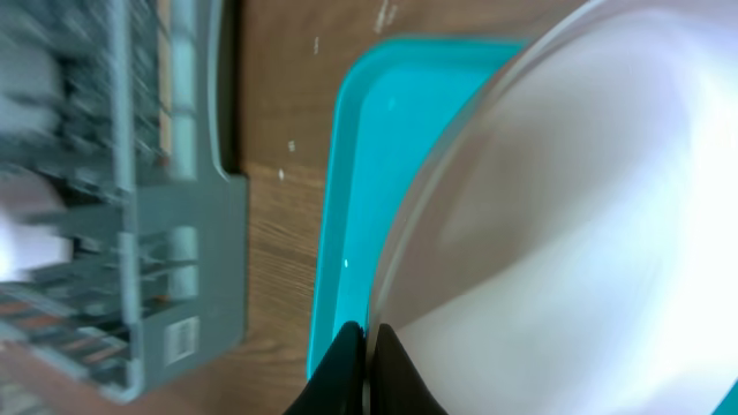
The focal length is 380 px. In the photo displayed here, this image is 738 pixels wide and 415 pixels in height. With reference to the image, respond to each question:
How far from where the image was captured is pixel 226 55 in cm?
32.1

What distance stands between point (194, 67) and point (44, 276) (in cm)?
29.0

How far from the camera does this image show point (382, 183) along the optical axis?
0.277 m

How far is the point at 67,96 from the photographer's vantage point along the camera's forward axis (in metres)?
0.361

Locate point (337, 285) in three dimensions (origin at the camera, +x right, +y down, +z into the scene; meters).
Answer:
(-0.023, 0.065, 0.305)

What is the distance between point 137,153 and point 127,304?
0.347 feet

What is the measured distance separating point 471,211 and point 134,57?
0.801ft

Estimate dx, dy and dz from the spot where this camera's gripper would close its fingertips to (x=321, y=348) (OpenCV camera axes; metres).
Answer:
(-0.037, 0.085, 0.217)

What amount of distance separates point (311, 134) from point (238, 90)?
0.085 metres

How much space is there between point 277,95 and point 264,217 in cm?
10.6

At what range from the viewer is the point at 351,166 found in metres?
0.285

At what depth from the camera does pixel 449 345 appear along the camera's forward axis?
112 millimetres

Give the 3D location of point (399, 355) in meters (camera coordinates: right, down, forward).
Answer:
(0.007, 0.030, 0.074)

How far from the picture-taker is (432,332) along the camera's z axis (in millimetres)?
109

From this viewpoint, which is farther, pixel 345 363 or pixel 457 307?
pixel 457 307

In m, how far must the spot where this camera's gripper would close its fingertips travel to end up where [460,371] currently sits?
0.040

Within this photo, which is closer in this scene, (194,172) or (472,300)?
(472,300)

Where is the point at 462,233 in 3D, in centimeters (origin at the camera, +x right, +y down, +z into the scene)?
(2.7, 0.8, 10.5)

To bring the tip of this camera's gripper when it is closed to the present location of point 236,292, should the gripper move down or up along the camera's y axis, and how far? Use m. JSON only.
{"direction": "down", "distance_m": 0.045}

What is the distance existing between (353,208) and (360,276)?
5.5 centimetres

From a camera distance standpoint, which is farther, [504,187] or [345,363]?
[504,187]

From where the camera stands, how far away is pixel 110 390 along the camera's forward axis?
0.288m

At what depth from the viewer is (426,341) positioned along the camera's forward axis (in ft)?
0.358

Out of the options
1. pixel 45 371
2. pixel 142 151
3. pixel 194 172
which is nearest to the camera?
pixel 142 151

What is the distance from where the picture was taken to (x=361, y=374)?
0.075m

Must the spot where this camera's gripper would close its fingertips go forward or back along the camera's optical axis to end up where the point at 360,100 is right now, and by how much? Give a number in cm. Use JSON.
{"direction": "forward", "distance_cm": 17.8}

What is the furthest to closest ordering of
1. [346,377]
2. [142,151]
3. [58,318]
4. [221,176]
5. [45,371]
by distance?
[45,371] > [58,318] > [221,176] > [142,151] > [346,377]
